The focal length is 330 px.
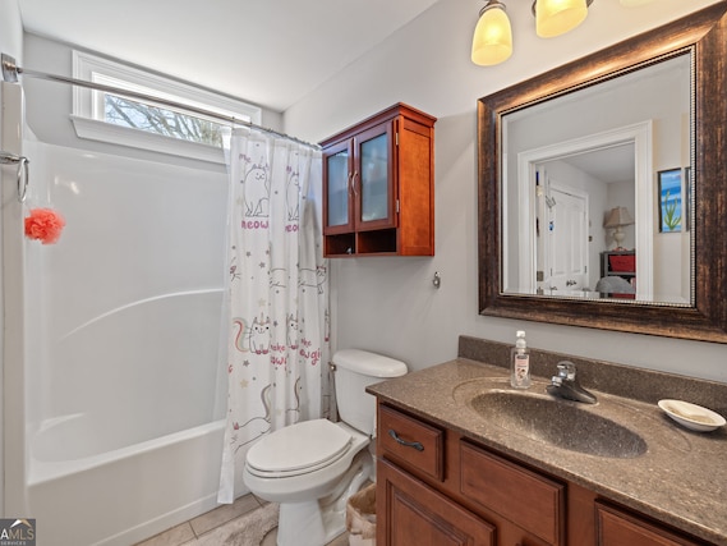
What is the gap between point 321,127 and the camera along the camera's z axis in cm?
224

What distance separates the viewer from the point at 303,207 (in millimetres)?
1997

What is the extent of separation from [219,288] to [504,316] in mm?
1864

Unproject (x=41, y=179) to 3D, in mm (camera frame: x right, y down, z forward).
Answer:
(-1673, -485, 1734)

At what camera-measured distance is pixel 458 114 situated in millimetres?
1457

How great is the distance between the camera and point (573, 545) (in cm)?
69

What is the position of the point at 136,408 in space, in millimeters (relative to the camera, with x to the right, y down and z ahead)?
(-1379, 820, 2025)

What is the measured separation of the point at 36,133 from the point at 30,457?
1621 millimetres

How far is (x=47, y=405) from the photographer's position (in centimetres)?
176

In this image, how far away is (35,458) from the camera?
1.54 meters

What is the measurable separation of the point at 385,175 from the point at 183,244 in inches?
59.0

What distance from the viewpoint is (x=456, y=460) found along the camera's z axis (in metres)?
0.89

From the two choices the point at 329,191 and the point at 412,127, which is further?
the point at 329,191

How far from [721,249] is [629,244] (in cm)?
20

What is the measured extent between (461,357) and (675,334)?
27.6 inches

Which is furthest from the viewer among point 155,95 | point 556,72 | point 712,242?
point 155,95

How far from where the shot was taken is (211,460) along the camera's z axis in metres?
1.77

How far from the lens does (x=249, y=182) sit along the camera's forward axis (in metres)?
1.78

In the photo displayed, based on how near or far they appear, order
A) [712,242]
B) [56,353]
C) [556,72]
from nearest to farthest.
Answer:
[712,242], [556,72], [56,353]

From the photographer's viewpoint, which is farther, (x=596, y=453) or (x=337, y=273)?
(x=337, y=273)

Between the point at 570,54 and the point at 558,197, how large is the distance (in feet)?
1.57

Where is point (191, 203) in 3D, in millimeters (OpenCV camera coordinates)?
(-1150, -460, 2226)

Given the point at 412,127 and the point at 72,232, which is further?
the point at 72,232
